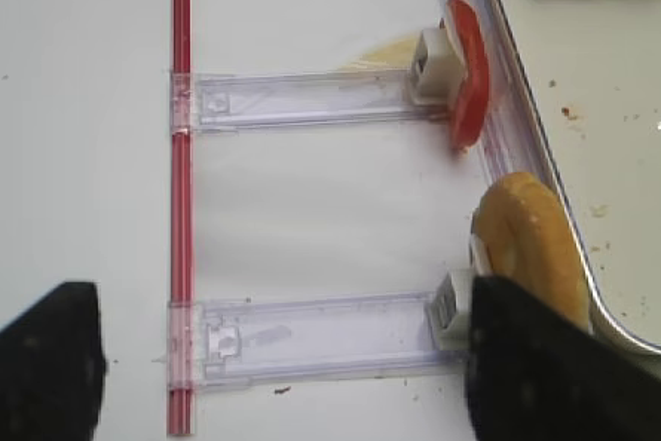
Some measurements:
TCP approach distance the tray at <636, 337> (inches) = 6.2
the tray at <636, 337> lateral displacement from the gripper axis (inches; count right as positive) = 6.0
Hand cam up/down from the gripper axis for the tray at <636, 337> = down
